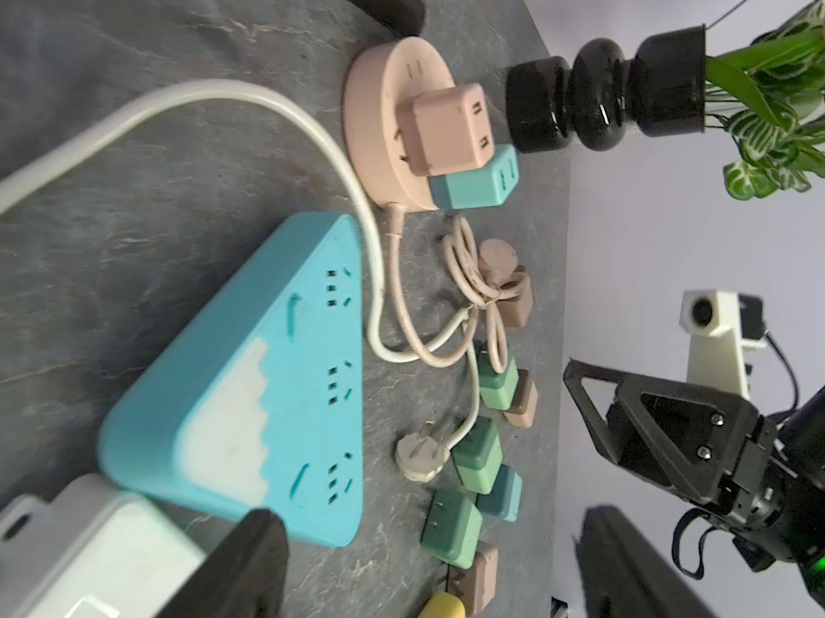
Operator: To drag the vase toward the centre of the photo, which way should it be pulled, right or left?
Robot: left
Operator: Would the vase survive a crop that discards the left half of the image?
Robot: yes
